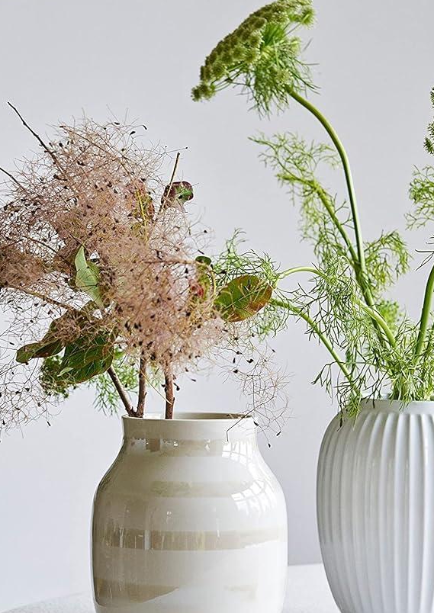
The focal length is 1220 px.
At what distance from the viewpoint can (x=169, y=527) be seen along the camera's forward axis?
1.01m

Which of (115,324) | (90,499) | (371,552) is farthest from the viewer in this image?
(90,499)

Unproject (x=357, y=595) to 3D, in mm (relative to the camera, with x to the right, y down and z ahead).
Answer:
(139, 286, 1207)

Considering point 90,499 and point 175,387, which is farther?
point 90,499

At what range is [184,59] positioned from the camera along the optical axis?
2.62m

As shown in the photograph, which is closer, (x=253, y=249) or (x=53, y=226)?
(x=53, y=226)

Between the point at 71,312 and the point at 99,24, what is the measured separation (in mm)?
1656

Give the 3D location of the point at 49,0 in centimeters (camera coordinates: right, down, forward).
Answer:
(-35, -64, 255)

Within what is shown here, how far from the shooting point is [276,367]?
2656 millimetres

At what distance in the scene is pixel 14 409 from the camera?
102 cm

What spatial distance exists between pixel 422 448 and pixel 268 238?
1.48m

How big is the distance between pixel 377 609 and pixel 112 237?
0.47 metres

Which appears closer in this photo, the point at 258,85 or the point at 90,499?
the point at 258,85

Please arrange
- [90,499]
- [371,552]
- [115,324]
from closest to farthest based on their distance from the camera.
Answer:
[115,324] → [371,552] → [90,499]

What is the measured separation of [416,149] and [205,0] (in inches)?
22.3

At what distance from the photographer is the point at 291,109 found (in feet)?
8.61

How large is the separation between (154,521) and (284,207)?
5.59ft

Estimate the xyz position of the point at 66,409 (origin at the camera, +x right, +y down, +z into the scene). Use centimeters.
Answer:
(-31, 21, 254)

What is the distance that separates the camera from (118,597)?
1021 mm

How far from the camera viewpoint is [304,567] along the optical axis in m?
1.60

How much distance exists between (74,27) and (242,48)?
1.46 metres

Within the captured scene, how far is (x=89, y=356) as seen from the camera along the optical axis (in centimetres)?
105

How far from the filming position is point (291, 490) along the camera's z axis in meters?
2.61
